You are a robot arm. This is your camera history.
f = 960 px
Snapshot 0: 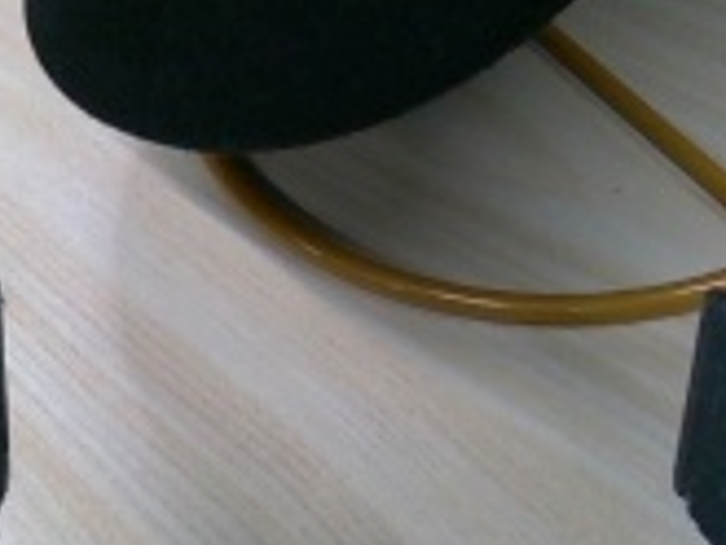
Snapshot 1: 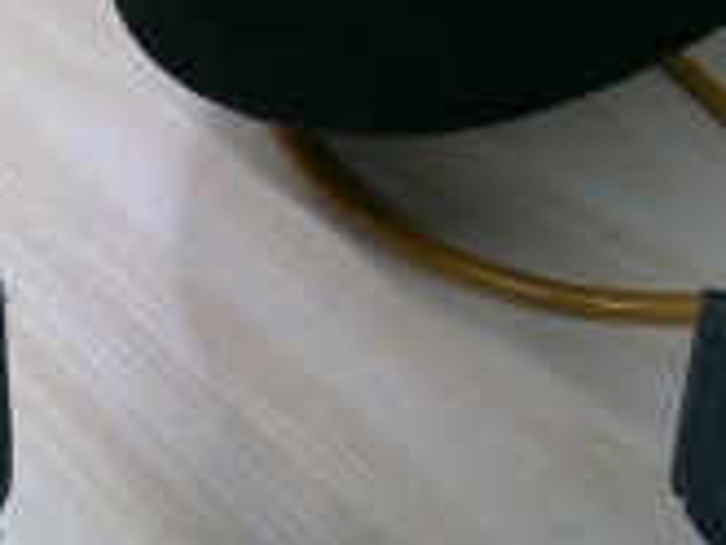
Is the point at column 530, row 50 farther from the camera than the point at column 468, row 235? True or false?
False
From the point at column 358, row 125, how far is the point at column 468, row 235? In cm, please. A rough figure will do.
7
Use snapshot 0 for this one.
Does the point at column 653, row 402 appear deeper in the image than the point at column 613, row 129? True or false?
False
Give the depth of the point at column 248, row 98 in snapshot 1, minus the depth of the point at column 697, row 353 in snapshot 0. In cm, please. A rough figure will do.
3
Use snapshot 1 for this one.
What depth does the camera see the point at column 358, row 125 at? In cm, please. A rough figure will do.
12
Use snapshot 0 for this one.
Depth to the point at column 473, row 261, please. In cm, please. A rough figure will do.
18
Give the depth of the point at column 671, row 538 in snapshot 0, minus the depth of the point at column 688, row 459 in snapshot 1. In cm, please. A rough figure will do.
5
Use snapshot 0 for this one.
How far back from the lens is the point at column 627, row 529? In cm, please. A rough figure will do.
15
